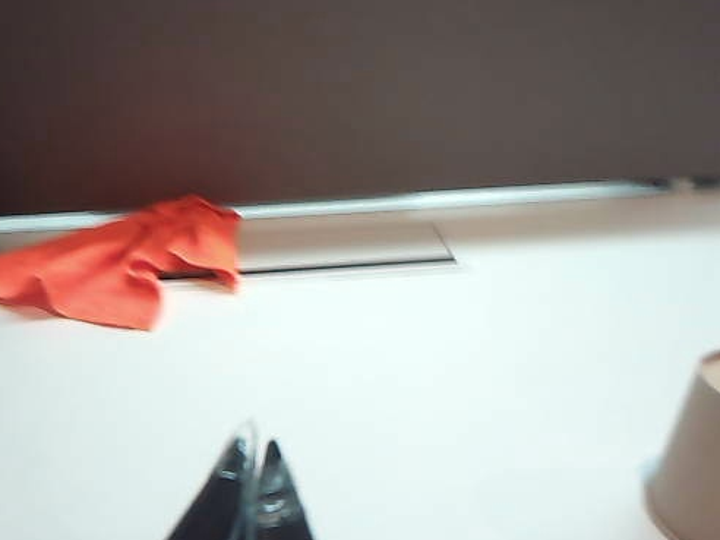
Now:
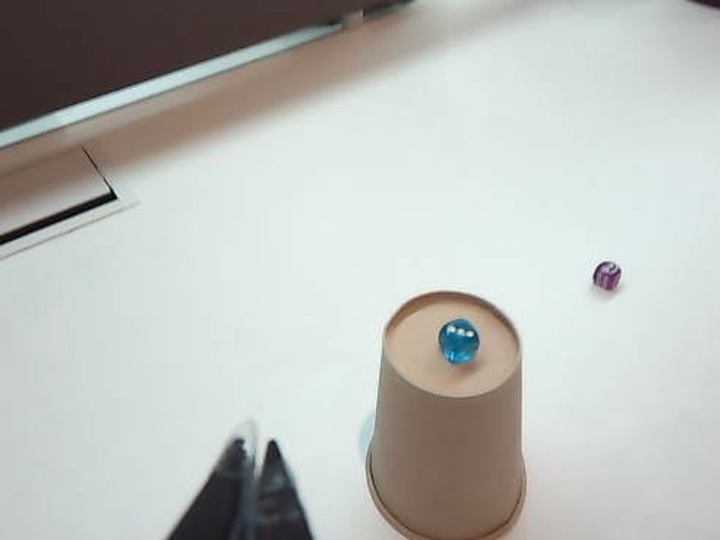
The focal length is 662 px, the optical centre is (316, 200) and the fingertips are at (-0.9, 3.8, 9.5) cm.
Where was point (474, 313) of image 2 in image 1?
out of view
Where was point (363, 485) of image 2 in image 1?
[644, 507]
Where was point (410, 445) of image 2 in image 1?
[706, 458]
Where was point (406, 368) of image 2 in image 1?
out of view
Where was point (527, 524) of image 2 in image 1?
out of view
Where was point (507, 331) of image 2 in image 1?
out of view
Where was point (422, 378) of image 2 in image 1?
out of view
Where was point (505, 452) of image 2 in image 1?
out of view
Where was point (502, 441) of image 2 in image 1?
out of view
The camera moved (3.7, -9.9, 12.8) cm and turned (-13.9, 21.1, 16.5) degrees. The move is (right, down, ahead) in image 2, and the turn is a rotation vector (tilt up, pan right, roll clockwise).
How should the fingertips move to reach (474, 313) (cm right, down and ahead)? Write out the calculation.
Match in image 1: out of view, so can't triangulate
Depth by eye ≈ 26.7 cm
Right of the camera = (x − centre x) × depth ÷ focal length = (474 − 316) × 26.7 ÷ 662 = 6.4 cm
Down from the camera = (y − centre y) × depth ÷ focal length = (313 − 200) × 26.7 ÷ 662 = 4.6 cm
Offset = (right, down, depth) − fingertips = (6.4, 4.6, 26.7) − (-0.9, 3.8, 9.5) = (7.3, 0.8, 17.2) cm
If I closed now, would that point be between the fingertips? no
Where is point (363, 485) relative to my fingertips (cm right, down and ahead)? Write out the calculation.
Match in image 1: (644, 507)
Lens distortion: small
Without the rotation = (644, 507) rotated by (13.9, -21.1, -16.5) degrees = (407, 252)
Parallax in y = 252 − 485 = -233 px
Pixels from centre = 252 − 200 = 52 px
Depth = (focal length × move down − pixels from centre × move ahead) ÷ parallax = (662 × (-9.9) − 52 × 12.8) ÷ (-233) = (-6553.8 − 665.6) ÷ (-233) = -7219.4 ÷ (-233) = 31.0 cm
Right of the camera = (x − centre x) × depth ÷ focal length = (363 − 316) × 31.0 ÷ 662 = 2.2 cm
Down from the camera = (y − centre y) × depth ÷ focal length = (485 − 200) × 31.0 ÷ 662 = 13.3 cm
Offset = (right, down, depth) − fingertips = (2.2, 13.3, 31.0) − (-0.9, 3.8, 9.5) = (3.1, 9.5, 21.5) cm
If I closed now, would that point be between the fingertips? no
